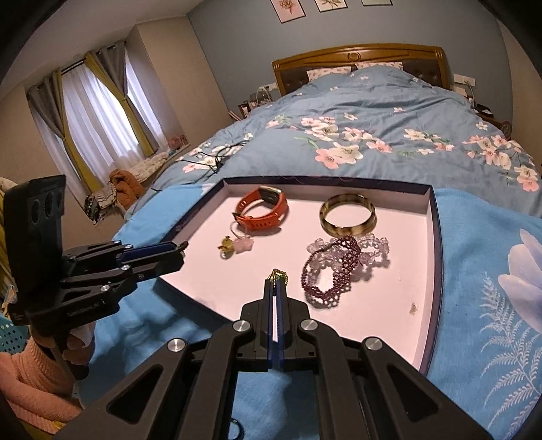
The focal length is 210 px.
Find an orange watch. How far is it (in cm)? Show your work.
Pixel: (270, 194)
Edge pixels: (249, 230), (274, 187)
Size in the image = √((274 - 249)² + (230 - 187)²) = 50 px
Actual size ≈ 6.2 cm
Depth = focal length · actual size / size in the image = 210 · 6.2 / 50 = 26.0 cm
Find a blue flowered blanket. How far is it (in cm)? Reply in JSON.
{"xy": [375, 123], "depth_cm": 67.0}
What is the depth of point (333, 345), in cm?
6.7
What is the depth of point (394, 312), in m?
0.129
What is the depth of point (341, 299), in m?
0.154
